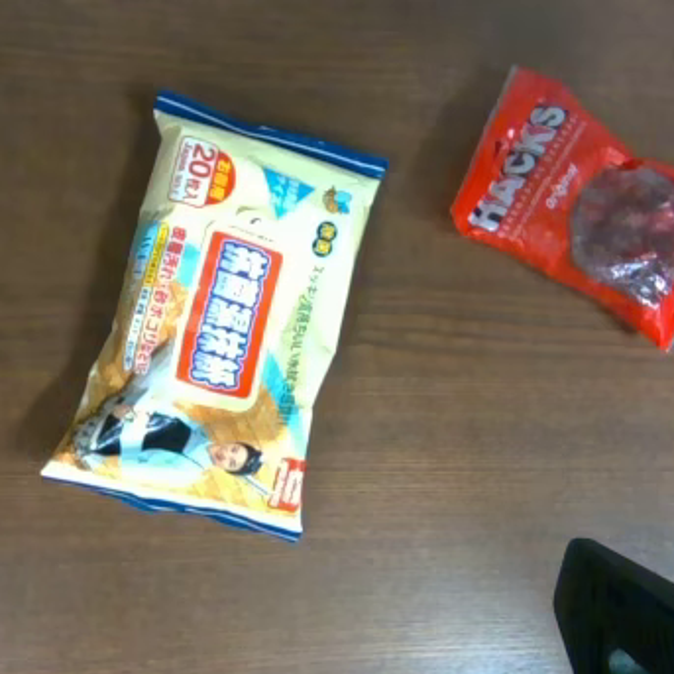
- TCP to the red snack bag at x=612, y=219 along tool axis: 30.3 cm
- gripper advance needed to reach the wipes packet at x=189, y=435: 20.1 cm
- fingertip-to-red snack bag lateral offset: Right: 21.5 cm
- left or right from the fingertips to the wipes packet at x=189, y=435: Left
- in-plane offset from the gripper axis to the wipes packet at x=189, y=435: Left: 3.0 cm, down: 10.5 cm
